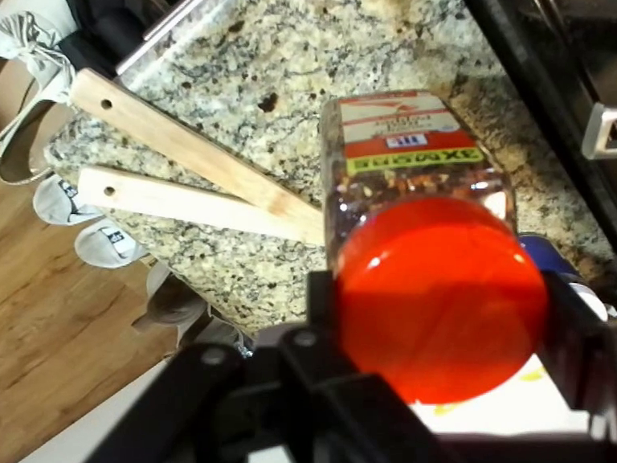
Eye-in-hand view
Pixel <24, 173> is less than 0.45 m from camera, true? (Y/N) N
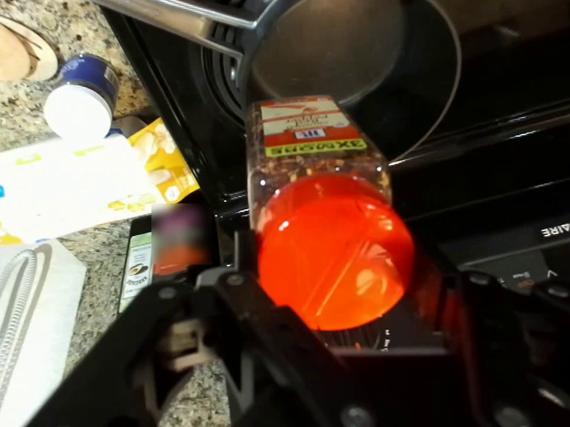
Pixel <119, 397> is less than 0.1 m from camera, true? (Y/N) Y
